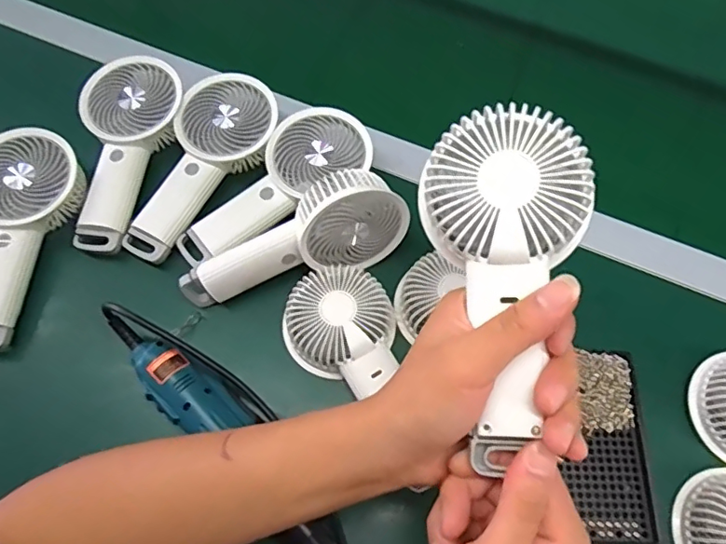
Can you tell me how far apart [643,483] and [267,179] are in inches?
14.83

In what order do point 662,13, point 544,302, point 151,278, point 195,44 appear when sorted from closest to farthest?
point 544,302 → point 151,278 → point 662,13 → point 195,44

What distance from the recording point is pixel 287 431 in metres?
0.291

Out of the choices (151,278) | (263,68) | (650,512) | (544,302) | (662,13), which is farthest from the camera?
(263,68)

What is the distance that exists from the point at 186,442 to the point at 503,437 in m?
0.177

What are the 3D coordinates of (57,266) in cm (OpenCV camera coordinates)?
(-25.7, -0.4, 46.3)

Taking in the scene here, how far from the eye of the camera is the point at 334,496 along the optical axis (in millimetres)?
283

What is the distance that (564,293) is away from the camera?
236mm

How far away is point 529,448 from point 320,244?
8.98 inches

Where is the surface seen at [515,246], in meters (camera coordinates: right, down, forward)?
(0.073, -0.012, 0.256)

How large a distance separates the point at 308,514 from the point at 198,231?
25.9cm

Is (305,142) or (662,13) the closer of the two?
(305,142)

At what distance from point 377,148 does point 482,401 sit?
284 millimetres

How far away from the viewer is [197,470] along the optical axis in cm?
29.2

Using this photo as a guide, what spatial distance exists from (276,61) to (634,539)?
5.286 ft

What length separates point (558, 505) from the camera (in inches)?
10.00

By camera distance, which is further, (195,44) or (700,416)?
(195,44)

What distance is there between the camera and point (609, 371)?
1.337 ft

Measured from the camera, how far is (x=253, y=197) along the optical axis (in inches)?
18.33

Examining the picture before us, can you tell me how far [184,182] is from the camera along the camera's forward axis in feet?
1.562

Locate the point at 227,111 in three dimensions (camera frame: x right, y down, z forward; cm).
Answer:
(-12.0, -14.4, 48.6)

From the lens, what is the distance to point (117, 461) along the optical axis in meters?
0.308

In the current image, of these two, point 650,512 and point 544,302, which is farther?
point 650,512
